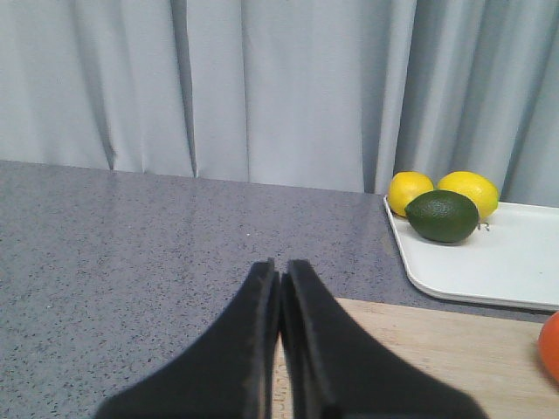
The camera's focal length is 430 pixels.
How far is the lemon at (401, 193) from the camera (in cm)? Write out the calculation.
Real size ~ 6.3 cm
Edge pixels: (389, 205), (422, 174)
Size in pixels = sqrt((422 - 389)**2 + (205 - 174)**2) = 45 px
Depth = focal length * real size / size in pixels = 430 * 6.3 / 45 = 60.2 cm
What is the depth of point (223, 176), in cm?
70.4
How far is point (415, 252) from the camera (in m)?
0.518
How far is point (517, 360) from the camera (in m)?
0.342
